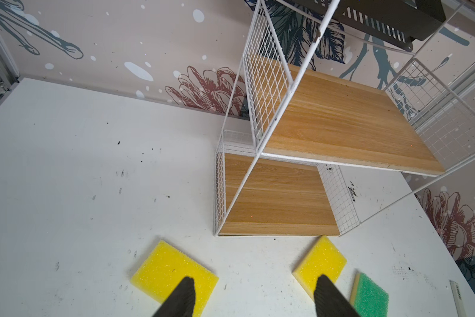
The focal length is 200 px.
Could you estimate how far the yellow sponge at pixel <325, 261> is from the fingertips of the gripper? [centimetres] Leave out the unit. 37.9
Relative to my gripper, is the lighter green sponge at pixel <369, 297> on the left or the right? right
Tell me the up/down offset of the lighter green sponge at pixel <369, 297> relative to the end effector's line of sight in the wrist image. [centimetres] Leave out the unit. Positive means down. 31.0
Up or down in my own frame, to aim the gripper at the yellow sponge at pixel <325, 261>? down
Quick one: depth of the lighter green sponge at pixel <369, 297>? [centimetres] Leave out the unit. 40.6
